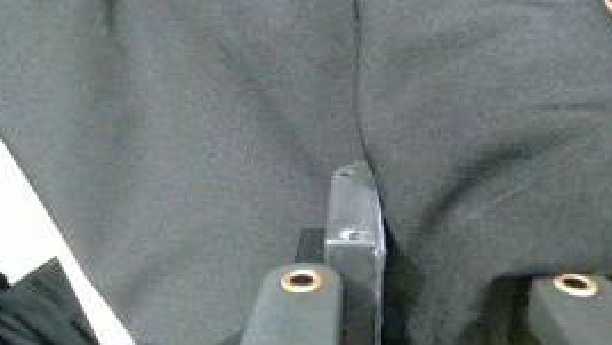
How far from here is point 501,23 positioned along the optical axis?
0.259ft

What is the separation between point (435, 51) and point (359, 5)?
21 mm

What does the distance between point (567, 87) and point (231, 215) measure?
8.3 centimetres

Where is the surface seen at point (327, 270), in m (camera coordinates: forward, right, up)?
(0.072, 0.003, -0.014)

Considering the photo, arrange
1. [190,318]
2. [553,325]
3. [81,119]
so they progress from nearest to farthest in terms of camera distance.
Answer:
[553,325] → [190,318] → [81,119]

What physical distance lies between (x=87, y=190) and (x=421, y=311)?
0.400 ft

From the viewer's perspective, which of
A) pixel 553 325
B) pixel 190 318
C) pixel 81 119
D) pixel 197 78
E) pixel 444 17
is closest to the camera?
pixel 553 325

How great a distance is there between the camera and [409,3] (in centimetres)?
8.8

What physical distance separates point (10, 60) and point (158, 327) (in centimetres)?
11.4

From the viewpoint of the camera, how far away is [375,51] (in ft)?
0.299

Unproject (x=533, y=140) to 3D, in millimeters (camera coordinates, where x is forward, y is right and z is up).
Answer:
(72, 35, 5)

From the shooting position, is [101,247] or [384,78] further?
[101,247]

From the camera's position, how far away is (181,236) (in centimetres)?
13.0

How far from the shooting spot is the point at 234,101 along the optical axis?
138 millimetres

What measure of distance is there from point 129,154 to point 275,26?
67 millimetres

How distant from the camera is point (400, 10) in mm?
89

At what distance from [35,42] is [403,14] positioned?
14.1 centimetres

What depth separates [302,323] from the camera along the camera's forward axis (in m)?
0.061

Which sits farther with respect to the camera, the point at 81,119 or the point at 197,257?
the point at 81,119

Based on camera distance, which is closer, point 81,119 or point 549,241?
point 549,241

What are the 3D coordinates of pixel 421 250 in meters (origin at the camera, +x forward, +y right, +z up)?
(0.082, 0.020, -0.013)

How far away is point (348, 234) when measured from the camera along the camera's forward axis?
79 mm

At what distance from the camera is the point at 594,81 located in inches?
2.83
